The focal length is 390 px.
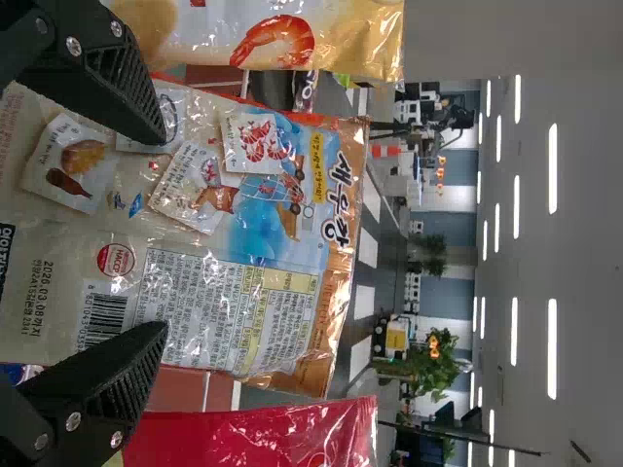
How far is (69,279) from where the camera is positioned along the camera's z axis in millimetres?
169

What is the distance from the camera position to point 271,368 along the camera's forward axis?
0.210 m

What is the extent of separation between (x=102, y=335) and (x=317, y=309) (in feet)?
0.352

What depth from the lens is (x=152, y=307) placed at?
18.0 cm

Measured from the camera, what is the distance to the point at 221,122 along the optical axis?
196 millimetres

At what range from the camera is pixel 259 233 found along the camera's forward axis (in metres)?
0.200

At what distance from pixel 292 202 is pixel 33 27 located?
13.7 centimetres

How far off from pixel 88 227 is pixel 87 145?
0.036m

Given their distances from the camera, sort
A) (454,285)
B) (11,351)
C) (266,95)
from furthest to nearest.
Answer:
(454,285)
(266,95)
(11,351)

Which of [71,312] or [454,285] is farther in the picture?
[454,285]

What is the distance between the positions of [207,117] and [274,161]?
0.041 metres

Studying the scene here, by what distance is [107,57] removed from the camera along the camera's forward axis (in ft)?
0.379

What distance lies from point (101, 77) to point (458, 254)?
312.53 inches

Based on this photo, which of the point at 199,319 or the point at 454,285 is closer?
the point at 199,319

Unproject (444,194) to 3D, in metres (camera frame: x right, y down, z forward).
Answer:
(2.563, -0.744, 7.650)

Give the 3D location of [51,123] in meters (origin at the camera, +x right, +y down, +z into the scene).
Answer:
(-0.113, -0.047, 0.163)

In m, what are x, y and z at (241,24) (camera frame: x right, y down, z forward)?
(-0.040, -0.114, 0.209)

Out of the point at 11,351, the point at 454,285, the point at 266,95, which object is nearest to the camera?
the point at 11,351

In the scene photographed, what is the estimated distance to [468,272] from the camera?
24.201 ft

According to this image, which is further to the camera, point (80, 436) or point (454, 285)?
point (454, 285)

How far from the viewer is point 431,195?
776.5cm

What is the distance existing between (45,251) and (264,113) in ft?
0.402

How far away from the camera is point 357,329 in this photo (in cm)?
548.2
